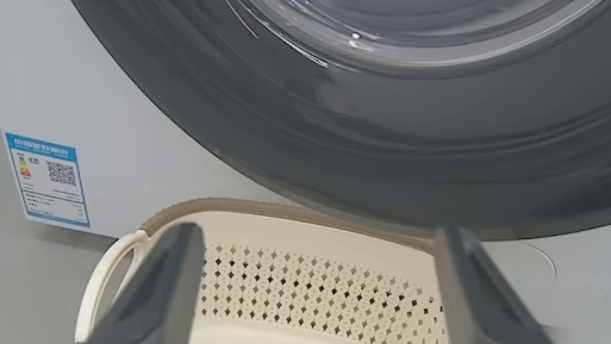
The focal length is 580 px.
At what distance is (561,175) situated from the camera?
1.018 feet

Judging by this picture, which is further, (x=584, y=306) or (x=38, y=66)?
(x=584, y=306)

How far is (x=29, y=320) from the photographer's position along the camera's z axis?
560 millimetres

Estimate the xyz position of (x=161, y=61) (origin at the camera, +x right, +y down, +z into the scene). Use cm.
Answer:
(-9.9, -7.6, 41.0)

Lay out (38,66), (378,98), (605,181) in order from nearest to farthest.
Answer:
1. (605,181)
2. (378,98)
3. (38,66)

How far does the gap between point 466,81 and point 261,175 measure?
0.487 feet

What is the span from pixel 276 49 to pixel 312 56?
0.03 metres

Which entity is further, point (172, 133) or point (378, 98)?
point (172, 133)

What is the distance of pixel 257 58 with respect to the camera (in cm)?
39.7

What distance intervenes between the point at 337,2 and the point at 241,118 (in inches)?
4.67

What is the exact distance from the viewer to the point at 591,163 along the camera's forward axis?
302 millimetres

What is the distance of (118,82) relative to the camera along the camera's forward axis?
0.48 m

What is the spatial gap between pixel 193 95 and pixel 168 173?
0.502ft

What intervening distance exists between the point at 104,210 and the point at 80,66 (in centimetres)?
16.3

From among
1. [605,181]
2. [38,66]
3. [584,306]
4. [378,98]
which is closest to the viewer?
[605,181]

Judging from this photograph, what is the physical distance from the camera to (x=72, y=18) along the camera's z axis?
1.488 ft

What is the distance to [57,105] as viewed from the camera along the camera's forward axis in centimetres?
51.1

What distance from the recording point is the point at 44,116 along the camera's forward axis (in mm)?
520

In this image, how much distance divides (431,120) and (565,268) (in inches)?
11.49

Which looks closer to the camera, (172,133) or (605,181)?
(605,181)

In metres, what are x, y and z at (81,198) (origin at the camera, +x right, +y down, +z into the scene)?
(-0.218, 0.027, 0.579)

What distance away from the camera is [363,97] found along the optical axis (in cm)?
36.4

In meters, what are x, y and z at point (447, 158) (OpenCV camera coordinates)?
(0.083, -0.007, 0.338)
